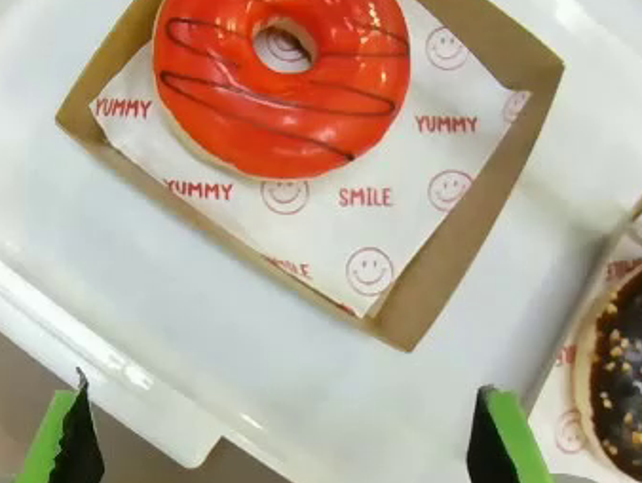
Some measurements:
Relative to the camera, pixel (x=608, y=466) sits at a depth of 10.3 in.
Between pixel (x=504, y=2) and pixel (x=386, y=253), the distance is 5.0 in.
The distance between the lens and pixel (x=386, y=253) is 10.2 in.
